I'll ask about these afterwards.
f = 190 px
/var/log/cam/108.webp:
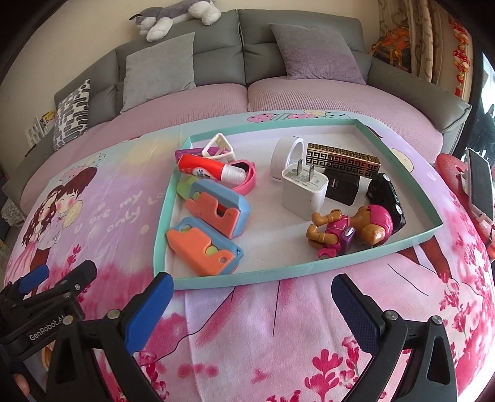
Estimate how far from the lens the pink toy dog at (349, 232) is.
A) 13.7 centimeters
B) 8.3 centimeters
A) 13.7 centimeters
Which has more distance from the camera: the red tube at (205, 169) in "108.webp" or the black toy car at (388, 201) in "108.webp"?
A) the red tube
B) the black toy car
A) the red tube
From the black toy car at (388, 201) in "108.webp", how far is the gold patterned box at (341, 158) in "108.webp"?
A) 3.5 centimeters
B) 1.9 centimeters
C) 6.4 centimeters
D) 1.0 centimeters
C) 6.4 centimeters
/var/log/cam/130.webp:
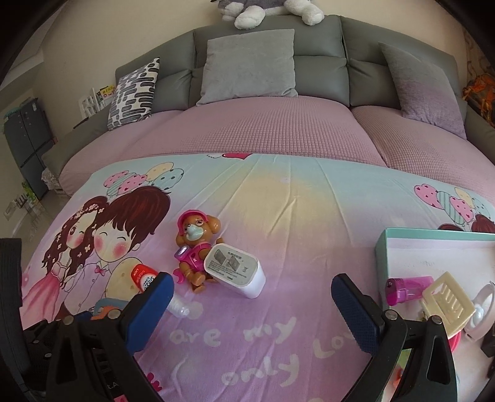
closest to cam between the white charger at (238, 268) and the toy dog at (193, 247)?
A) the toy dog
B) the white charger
B) the white charger
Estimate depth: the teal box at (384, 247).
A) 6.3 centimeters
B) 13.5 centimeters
B) 13.5 centimeters
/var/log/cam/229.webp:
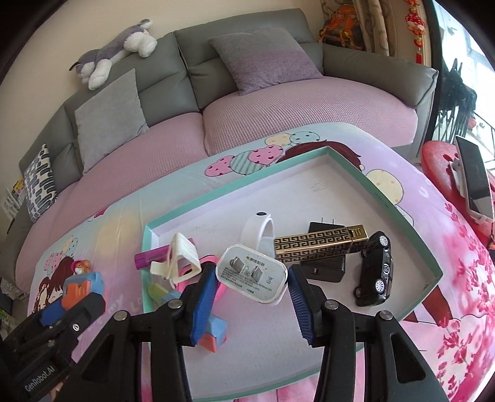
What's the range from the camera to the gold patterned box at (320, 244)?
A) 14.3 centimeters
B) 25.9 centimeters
A) 14.3 centimeters
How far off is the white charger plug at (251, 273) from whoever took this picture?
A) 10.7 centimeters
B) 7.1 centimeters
A) 10.7 centimeters
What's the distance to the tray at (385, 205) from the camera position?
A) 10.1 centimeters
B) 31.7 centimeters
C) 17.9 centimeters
C) 17.9 centimeters
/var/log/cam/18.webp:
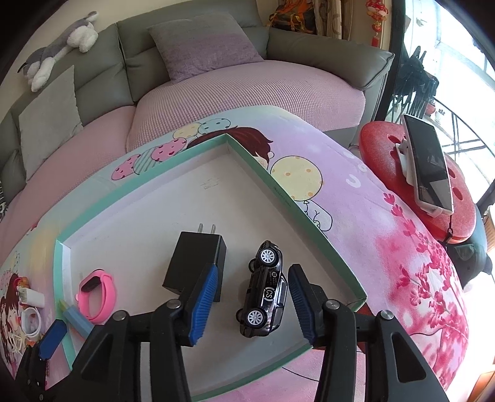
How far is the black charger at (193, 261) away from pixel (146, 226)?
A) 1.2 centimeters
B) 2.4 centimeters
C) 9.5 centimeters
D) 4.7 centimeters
C) 9.5 centimeters
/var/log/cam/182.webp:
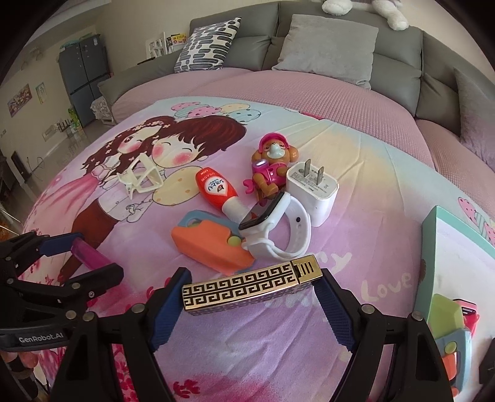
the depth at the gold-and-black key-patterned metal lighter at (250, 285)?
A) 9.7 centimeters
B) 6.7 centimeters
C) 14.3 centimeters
A) 9.7 centimeters
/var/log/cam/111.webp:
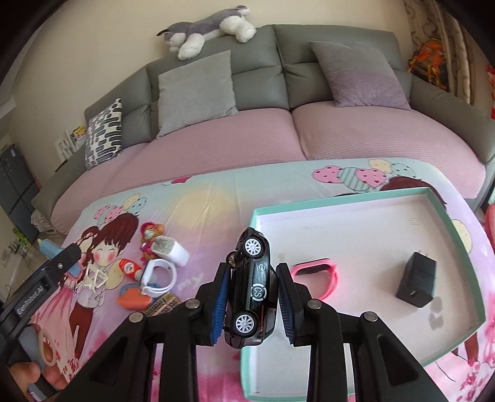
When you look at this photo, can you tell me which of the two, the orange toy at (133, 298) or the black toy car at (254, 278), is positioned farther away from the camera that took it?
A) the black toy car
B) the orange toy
B) the orange toy
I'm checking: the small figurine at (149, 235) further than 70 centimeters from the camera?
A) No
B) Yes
A) No
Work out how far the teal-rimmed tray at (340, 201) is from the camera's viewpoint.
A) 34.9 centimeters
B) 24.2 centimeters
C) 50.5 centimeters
B) 24.2 centimeters
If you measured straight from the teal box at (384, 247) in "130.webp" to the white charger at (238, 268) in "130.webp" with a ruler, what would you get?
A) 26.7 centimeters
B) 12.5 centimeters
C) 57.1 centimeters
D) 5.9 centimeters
B) 12.5 centimeters
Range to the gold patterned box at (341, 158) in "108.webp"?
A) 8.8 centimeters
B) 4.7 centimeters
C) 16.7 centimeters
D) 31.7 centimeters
C) 16.7 centimeters
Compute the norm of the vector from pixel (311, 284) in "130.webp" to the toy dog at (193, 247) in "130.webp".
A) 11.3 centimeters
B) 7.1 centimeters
A) 11.3 centimeters
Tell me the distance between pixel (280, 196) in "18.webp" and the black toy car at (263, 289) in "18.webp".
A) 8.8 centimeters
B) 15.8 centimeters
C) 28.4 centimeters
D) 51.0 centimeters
A) 8.8 centimeters
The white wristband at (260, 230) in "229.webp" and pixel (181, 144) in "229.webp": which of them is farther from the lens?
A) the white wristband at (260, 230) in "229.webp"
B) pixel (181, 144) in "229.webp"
B) pixel (181, 144) in "229.webp"
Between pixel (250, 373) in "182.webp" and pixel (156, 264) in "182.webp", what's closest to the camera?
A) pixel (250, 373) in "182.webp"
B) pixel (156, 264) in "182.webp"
A) pixel (250, 373) in "182.webp"
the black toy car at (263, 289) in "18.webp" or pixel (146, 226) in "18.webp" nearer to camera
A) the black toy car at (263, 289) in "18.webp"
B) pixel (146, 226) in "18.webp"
A) the black toy car at (263, 289) in "18.webp"
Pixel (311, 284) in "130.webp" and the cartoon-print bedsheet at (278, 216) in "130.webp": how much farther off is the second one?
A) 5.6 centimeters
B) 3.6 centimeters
A) 5.6 centimeters
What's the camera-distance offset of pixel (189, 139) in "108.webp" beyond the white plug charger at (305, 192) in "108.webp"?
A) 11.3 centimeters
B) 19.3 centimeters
A) 11.3 centimeters
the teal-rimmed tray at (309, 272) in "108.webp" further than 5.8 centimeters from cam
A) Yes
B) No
A) Yes
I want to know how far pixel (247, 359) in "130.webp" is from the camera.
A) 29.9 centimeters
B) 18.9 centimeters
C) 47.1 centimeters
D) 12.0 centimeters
D) 12.0 centimeters
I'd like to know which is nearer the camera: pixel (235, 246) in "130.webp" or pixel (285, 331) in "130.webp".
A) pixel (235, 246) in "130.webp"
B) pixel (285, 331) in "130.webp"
B) pixel (285, 331) in "130.webp"
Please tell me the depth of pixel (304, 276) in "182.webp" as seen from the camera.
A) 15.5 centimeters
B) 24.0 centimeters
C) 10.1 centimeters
C) 10.1 centimeters
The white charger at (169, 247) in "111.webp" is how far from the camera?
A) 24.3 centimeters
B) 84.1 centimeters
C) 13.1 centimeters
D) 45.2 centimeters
A) 24.3 centimeters
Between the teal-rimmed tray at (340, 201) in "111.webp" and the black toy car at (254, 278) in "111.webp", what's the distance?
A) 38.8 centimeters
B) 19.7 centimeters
B) 19.7 centimeters
